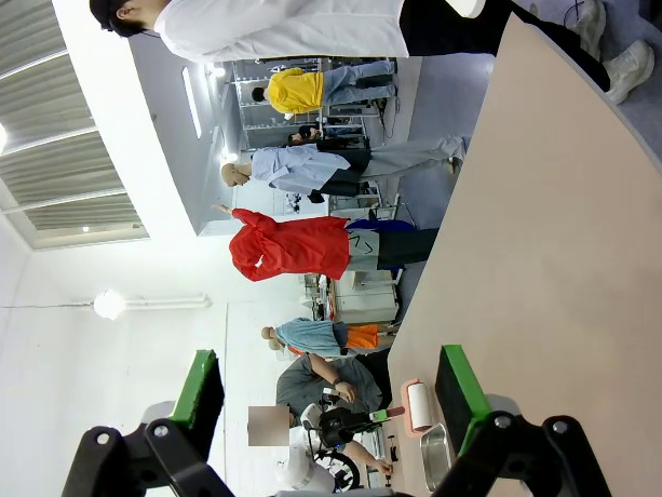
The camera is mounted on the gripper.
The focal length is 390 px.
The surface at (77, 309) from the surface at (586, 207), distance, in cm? It comes to 589.8 cm.
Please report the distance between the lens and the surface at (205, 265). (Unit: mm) Somewhere near 5021 mm.
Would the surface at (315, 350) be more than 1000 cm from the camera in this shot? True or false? False
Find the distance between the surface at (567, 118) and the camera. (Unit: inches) 13.0 in.
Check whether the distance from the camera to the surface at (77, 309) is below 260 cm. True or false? False
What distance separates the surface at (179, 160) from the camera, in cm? I'd say 360.6 cm.
